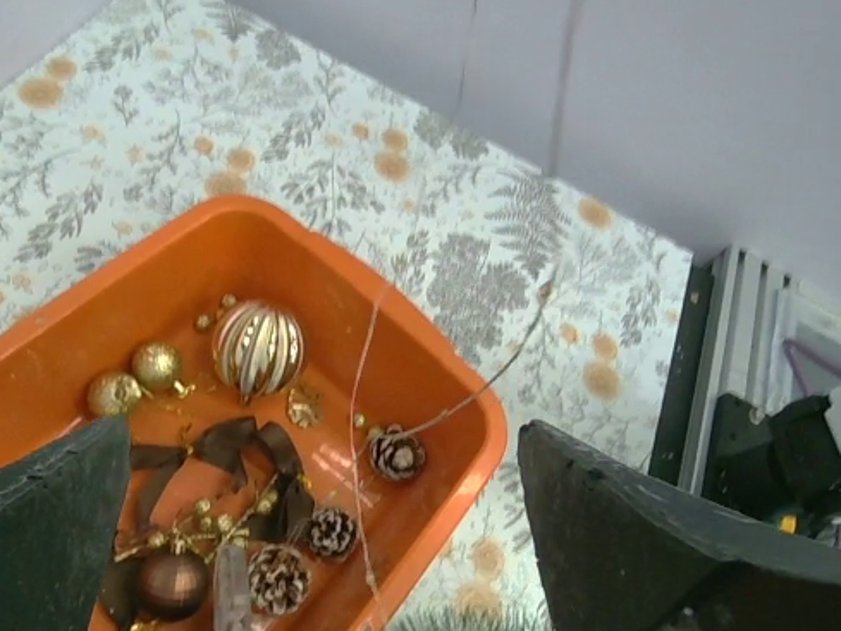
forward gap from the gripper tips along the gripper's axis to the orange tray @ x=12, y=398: 17 cm
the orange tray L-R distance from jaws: 20 cm left
